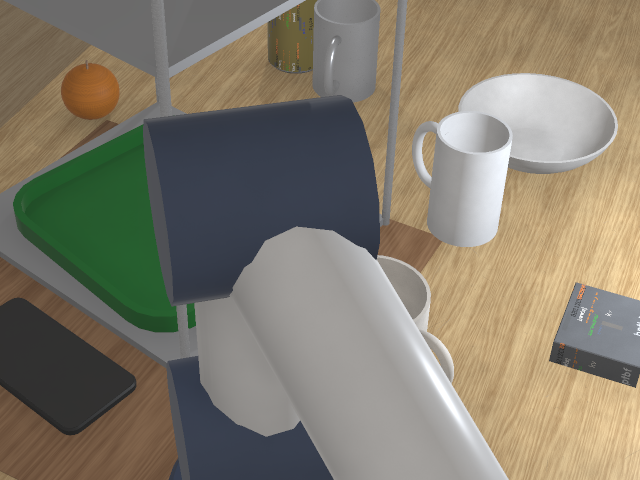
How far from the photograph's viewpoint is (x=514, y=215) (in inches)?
44.48

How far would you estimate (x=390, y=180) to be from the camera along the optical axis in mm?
1076

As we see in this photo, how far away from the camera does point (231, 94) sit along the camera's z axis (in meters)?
1.28

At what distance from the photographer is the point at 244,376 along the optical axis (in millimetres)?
700

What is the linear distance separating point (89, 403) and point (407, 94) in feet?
1.83

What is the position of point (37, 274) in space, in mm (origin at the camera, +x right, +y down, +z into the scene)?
(-259, 32, 1035)

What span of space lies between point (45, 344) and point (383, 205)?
0.35m

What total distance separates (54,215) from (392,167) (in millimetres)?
330

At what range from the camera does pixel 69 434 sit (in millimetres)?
901

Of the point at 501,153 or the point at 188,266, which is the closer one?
the point at 188,266

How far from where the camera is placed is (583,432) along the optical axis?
0.92m

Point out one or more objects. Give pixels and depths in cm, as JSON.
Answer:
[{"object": "bowl", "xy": [546, 120], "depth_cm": 124.5}, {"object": "phone", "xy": [57, 369], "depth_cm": 94.6}]

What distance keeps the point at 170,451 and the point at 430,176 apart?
0.40 meters

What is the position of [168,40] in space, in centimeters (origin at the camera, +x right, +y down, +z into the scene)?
(-10.5, -13.8, 78.1)

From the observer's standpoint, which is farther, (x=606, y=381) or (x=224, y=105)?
(x=224, y=105)

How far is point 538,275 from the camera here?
3.486ft

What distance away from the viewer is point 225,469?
28.60 inches

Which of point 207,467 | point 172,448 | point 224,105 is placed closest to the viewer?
point 207,467
